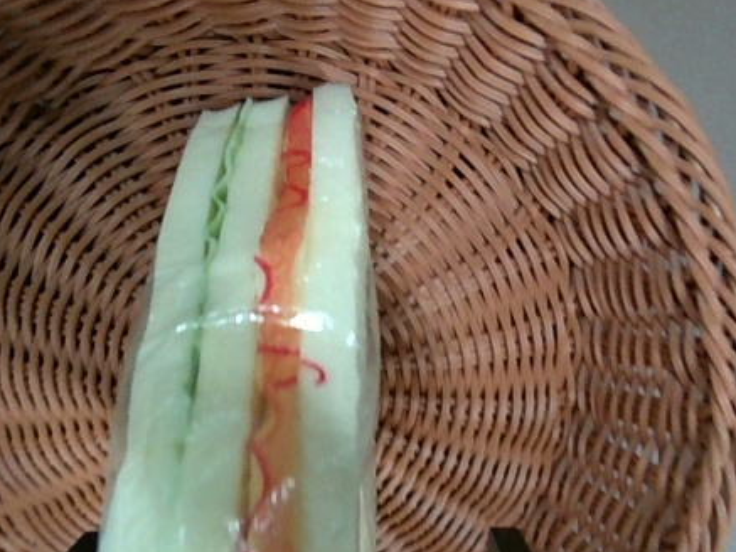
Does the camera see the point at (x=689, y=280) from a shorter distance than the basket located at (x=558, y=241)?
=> Yes
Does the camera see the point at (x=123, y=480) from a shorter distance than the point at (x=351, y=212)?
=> Yes
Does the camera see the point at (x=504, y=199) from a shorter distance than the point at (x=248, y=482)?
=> No
